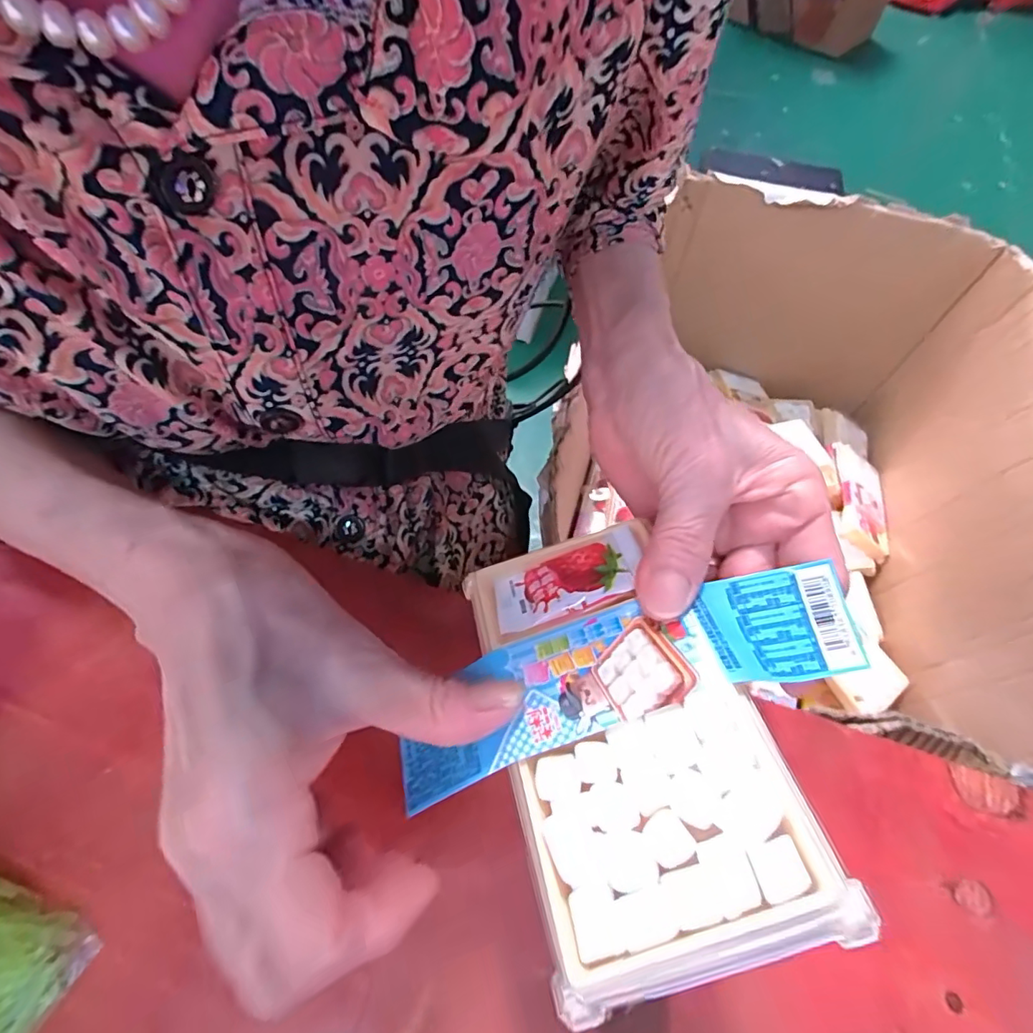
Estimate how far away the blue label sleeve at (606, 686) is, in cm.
17.7
